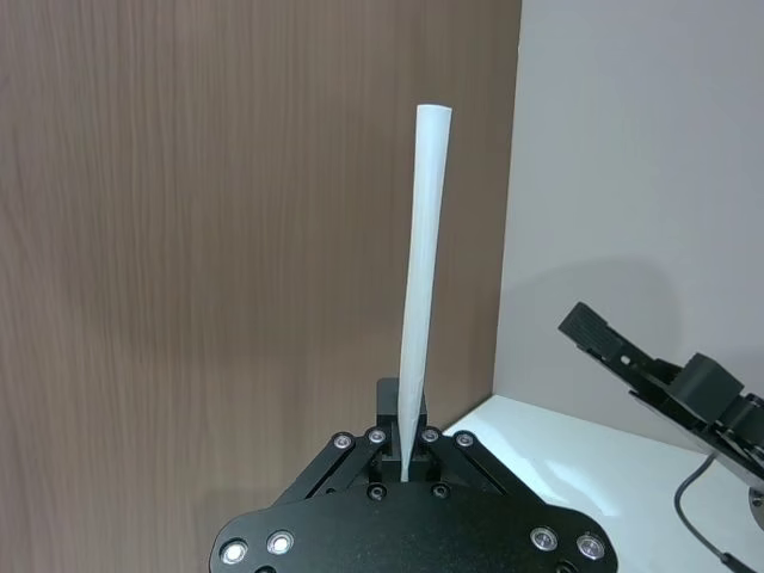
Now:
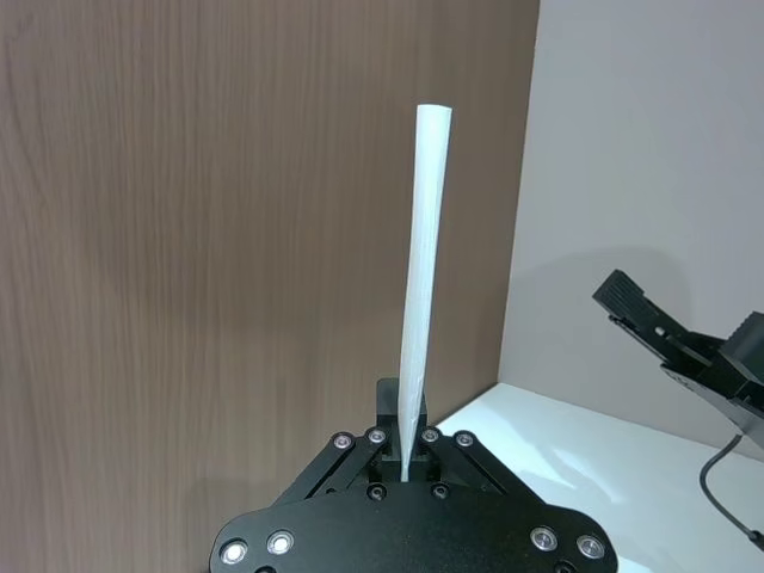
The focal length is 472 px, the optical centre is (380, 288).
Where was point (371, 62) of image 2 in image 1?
[351, 90]
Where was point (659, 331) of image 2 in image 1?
[625, 360]
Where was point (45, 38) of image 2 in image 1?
[23, 92]
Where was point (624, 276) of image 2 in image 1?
[588, 309]
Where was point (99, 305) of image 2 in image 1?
[83, 343]
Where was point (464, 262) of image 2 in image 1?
[454, 277]
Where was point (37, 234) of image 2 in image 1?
[19, 279]
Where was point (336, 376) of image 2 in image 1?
[325, 398]
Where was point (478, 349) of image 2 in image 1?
[471, 362]
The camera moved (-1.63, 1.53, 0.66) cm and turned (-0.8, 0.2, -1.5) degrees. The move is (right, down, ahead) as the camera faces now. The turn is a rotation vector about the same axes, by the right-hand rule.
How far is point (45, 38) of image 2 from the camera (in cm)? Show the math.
Same point in image 1: (23, 92)
Lens distortion: small
Without the rotation = (23, 92) rotated by (0.8, -0.2, 1.5) degrees = (24, 74)
Shift in y = 74 − 38 = 36 px
Pixels from centre = 74 − 288 = -214 px
Depth = (focal length × move down − pixels from centre × move ahead) ÷ shift = (472 × 1.53 − (-214) × 0.66) ÷ 36 = (722.16 − (-141.24)) ÷ 36 = 863.4 ÷ 36 = 24.0 cm
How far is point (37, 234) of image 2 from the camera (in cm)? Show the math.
Same point in image 1: (19, 279)
Lens distortion: small
Without the rotation = (19, 279) rotated by (0.8, -0.2, 1.5) degrees = (17, 263)
Shift in y = 263 − 234 = 29 px
Pixels from centre = 263 − 288 = -25 px
Depth = (focal length × move down − pixels from centre × move ahead) ÷ shift = (472 × 1.53 − (-25) × 0.66) ÷ 29 = (722.16 − (-16.5)) ÷ 29 = 738.66 ÷ 29 = 25.5 cm
